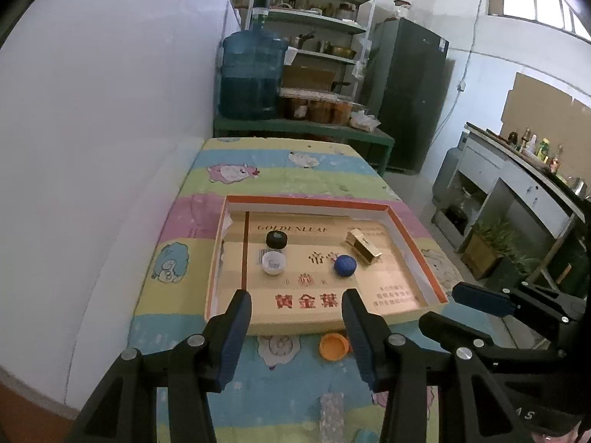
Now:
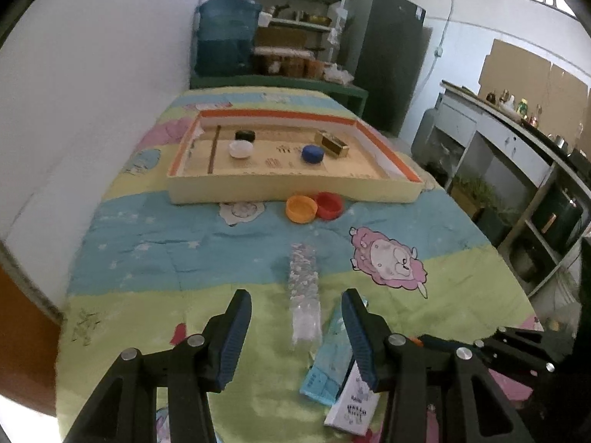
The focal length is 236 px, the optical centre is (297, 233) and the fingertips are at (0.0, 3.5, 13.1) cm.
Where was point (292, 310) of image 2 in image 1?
out of view
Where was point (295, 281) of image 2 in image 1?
[326, 429]
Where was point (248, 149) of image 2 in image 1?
[281, 262]
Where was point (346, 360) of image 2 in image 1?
out of view
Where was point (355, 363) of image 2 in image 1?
out of view
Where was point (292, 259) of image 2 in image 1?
[324, 409]
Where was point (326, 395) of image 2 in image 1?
out of view
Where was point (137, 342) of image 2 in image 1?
out of view
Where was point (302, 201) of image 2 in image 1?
[334, 338]
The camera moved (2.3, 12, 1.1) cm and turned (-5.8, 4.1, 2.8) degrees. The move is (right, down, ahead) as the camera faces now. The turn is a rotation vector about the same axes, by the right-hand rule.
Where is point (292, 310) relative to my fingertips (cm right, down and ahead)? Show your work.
Same point in image 1: out of view, so can't triangulate
Estimated depth ~ 14.4 cm
Right of the camera ~ -0.3 cm
Down from the camera ~ 4.9 cm
From the fingertips = (right, down, depth) - fingertips = (-0.3, 4.9, 14.4) - (0.0, 3.5, 13.1) = (-0.3, 1.4, 1.3) cm
Between the fingers? maybe
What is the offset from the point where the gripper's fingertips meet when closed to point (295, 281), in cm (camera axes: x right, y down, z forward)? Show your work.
Same point in image 1: (326, 429)
Lens distortion: too large to triangulate
Estimated depth ~ 15.8 cm
Right of the camera = (x - centre x) * depth / focal length = (295 - 297) * 15.8 / 236 = -0.1 cm
Down from the camera = (y - centre y) * depth / focal length = (281 - 233) * 15.8 / 236 = 3.2 cm
From the fingertips = (right, down, depth) - fingertips = (-0.1, 3.2, 15.8) - (0.0, 3.5, 13.1) = (-0.1, -0.3, 2.7) cm
Between the fingers? no
